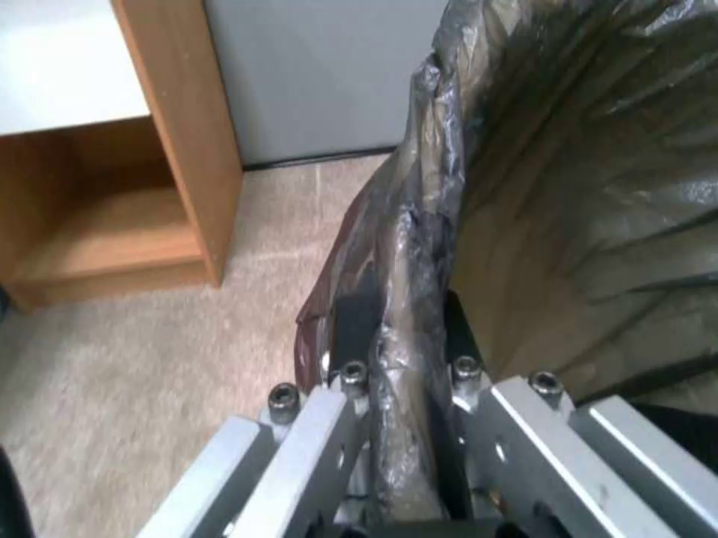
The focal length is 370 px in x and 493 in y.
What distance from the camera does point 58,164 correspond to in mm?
816

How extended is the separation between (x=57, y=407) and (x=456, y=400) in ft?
2.414

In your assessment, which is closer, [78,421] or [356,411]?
[356,411]

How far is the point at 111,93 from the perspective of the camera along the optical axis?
50.7 centimetres

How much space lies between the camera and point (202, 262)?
2.370 feet

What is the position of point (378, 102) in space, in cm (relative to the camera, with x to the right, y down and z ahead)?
(4.6, -31.8, 91.8)

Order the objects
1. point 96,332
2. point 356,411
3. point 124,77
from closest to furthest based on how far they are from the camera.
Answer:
point 356,411
point 124,77
point 96,332

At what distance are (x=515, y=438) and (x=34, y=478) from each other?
0.709 m

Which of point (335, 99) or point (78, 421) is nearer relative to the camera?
point (78, 421)

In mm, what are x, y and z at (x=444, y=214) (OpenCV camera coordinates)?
(26, -14, 115)

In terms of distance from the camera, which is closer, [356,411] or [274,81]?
[356,411]

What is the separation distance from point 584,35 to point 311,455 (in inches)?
6.18

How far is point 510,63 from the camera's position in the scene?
132 mm

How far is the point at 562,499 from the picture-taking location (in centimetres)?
7.0

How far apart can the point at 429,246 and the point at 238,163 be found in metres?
0.893

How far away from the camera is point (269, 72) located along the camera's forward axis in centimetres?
85.4

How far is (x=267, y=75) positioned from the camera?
33.70 inches

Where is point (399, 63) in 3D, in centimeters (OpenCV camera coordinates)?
(9.5, -37.1, 87.1)

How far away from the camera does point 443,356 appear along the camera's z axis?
0.342ft

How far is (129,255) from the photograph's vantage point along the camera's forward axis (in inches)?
28.18

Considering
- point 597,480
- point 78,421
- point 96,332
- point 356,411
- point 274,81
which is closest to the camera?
point 597,480

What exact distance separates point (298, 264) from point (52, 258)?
18.77 inches

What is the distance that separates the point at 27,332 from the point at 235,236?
0.402 m
